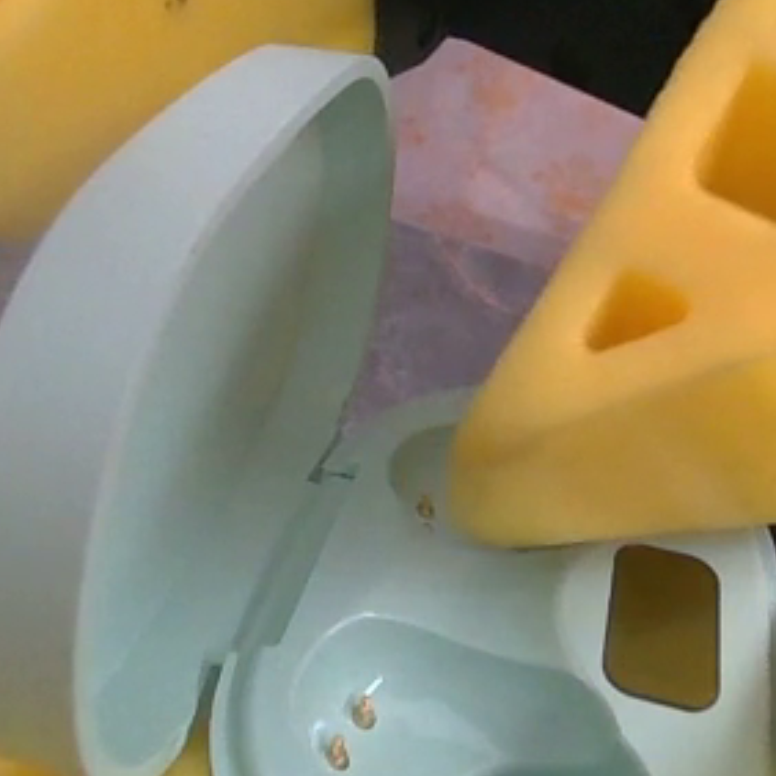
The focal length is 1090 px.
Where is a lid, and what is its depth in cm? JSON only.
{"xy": [83, 425], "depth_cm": 4.9}
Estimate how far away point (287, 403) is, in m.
0.10
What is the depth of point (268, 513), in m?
0.09
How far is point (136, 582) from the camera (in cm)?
6.9
